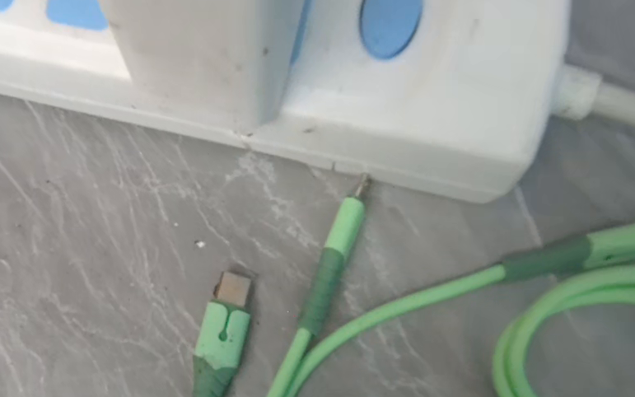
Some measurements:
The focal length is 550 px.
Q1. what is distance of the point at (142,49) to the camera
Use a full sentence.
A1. In camera coordinates, the point at (142,49) has a depth of 9 centimetres.

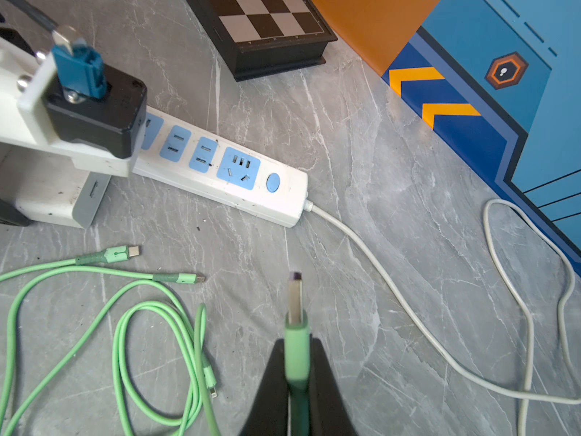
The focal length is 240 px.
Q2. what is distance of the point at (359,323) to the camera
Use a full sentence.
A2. In camera coordinates, the point at (359,323) has a depth of 25 centimetres.

